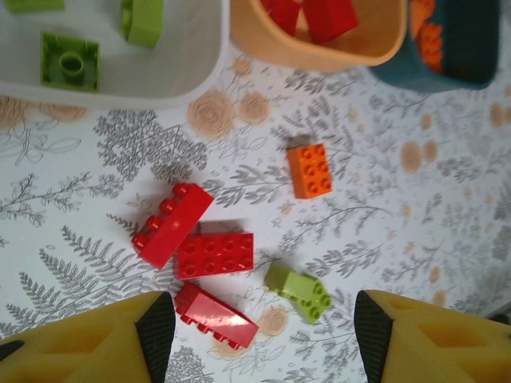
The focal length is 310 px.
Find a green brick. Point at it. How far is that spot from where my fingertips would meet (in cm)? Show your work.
Where the fingertips would meet: pixel (264, 305), depth ≈ 9.4 cm
Green brick: pixel (299, 291), depth ≈ 26.9 cm
Forward = object depth - fingertip depth = 26.9 - 9.4 = 17.5 cm
Right of the fingertips ≈ 3.4 cm
Down from the fingertips ≈ 5.2 cm
Distance = √(forward² + right² + down²) = √(17.5² + 3.4² + 5.2²) = 18.6 cm
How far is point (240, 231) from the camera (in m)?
0.276
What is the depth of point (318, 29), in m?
0.293
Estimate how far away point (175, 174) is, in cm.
24.8
